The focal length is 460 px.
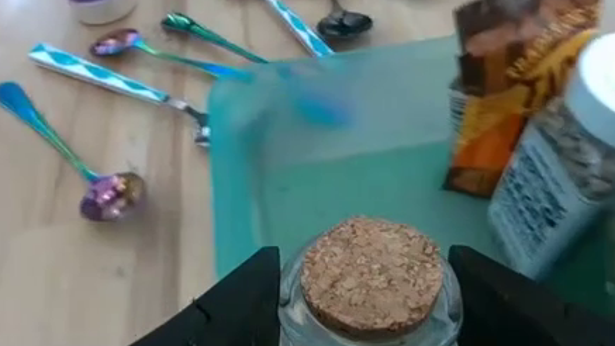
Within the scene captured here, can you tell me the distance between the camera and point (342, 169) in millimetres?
259

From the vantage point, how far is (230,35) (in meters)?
0.338

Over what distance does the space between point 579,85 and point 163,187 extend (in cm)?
20.9

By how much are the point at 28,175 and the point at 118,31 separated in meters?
0.126

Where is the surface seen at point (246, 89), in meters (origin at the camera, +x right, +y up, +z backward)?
(-0.029, 0.040, -0.218)

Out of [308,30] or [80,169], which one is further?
[308,30]

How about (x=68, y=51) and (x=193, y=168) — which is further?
(x=68, y=51)

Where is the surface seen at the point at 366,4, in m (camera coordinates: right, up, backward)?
(0.045, 0.128, -0.350)

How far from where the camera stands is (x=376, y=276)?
0.090 meters

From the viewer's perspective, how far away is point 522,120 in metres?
0.197

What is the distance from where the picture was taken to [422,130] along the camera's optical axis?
0.860 feet

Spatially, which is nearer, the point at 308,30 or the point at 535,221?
the point at 535,221

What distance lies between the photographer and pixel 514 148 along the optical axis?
0.210 metres

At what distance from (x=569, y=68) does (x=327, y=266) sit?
0.472ft

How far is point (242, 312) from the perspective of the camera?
0.071 m

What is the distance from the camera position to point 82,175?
27.1 centimetres

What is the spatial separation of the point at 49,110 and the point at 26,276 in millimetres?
121
